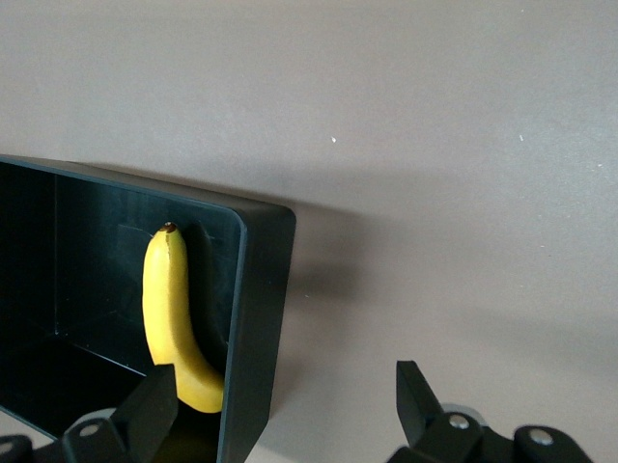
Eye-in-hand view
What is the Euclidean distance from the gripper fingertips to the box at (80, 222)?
14.3 inches

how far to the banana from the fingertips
8.7 inches

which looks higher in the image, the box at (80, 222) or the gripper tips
the box at (80, 222)

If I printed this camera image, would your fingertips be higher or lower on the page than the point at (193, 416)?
higher

